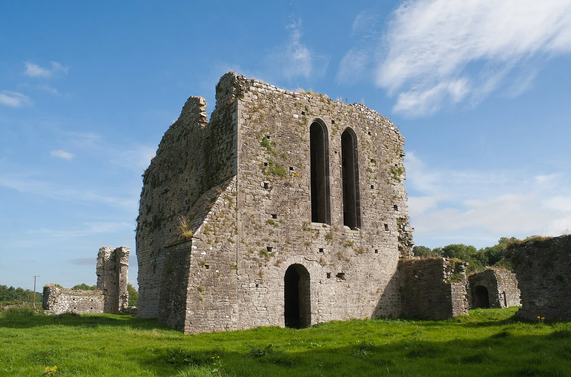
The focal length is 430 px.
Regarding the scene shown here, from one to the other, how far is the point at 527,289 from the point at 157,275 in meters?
15.1

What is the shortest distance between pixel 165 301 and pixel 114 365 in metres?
5.84

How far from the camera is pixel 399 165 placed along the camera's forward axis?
2003cm

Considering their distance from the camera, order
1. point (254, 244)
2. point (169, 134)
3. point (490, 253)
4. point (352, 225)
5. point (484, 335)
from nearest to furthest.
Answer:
1. point (484, 335)
2. point (254, 244)
3. point (352, 225)
4. point (169, 134)
5. point (490, 253)

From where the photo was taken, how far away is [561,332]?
1055 cm

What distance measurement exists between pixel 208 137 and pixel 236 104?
2318 mm

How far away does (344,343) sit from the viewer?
1120cm

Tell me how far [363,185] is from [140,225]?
12064 mm

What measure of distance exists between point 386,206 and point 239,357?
11.5 meters

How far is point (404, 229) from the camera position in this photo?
19.2m

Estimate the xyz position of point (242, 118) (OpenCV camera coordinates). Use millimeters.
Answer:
(-1553, -2540, 15789)

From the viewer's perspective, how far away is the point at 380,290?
17.6 meters

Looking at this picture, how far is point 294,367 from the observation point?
834cm

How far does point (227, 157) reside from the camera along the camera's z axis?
15.8 metres

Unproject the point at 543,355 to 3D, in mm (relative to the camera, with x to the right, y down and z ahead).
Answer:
(4938, 3188, 8273)

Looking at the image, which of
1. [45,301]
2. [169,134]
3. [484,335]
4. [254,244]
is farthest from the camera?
[45,301]

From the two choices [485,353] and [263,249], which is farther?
[263,249]

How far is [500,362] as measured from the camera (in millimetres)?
8094

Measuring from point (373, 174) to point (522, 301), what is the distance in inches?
294

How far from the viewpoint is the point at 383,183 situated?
19.1 m

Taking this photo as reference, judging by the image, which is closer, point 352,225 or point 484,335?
point 484,335

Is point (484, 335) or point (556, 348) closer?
point (556, 348)

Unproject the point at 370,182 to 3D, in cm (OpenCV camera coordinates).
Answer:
(370, -26, 1872)
